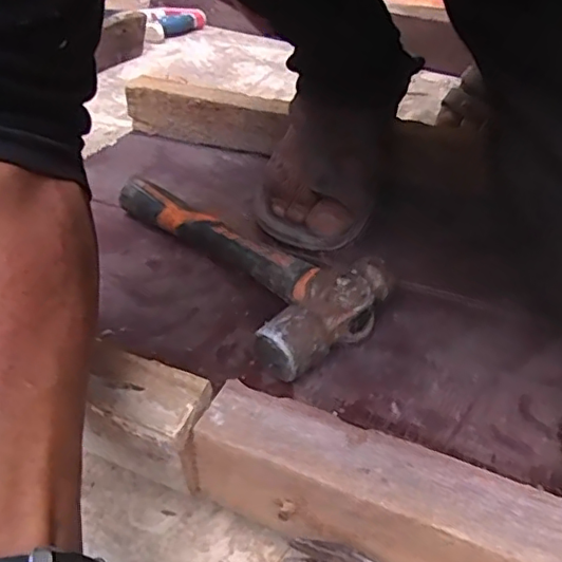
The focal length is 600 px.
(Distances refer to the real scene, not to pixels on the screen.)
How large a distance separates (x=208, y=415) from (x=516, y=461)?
18.0cm

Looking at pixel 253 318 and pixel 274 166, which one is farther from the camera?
pixel 274 166

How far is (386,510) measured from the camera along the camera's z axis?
0.255m

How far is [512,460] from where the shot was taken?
340 mm

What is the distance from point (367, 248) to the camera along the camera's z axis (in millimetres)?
489

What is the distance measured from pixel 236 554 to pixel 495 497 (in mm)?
140

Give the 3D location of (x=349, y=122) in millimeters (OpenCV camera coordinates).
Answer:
(57, -133, 501)

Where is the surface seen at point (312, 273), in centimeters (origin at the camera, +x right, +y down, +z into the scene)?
(2.2, -0.5, 41.3)

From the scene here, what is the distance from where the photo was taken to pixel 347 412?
0.364 metres

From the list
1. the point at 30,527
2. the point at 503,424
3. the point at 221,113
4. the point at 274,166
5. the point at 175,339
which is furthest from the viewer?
the point at 221,113

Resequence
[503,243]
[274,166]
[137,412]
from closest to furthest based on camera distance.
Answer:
[137,412] → [503,243] → [274,166]

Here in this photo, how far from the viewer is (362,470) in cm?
26.7

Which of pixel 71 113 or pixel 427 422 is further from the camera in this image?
pixel 427 422

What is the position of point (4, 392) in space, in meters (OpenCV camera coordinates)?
(-0.092, 0.037, 0.199)

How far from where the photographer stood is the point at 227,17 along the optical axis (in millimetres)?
1013

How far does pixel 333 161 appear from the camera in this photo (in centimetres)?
49.2

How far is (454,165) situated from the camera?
0.558 metres

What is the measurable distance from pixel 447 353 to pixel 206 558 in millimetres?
204

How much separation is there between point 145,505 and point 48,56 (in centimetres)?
23.6

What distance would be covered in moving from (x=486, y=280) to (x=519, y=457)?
0.151 m

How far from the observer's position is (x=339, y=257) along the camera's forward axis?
0.481m

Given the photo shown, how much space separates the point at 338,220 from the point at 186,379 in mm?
233

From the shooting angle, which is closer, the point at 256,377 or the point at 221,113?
the point at 256,377
